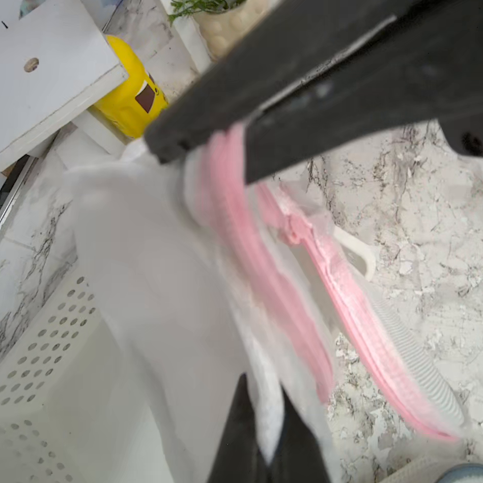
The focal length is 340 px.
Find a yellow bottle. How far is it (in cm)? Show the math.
Location: (134, 104)
Opposite edges: (99, 112), (142, 64)
Size in pixels = √((142 - 99)² + (112 - 64)²) = 64 px
True size ≈ 7.0 cm
Depth = focal length × true size / size in pixels = 340 × 7.0 / 64 = 37.2 cm
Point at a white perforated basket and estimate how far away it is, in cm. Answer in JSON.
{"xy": [56, 432], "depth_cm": 36.5}
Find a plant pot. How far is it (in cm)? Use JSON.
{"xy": [223, 27], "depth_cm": 42.2}
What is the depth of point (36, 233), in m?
0.469
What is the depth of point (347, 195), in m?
0.400
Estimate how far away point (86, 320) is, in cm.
38.4
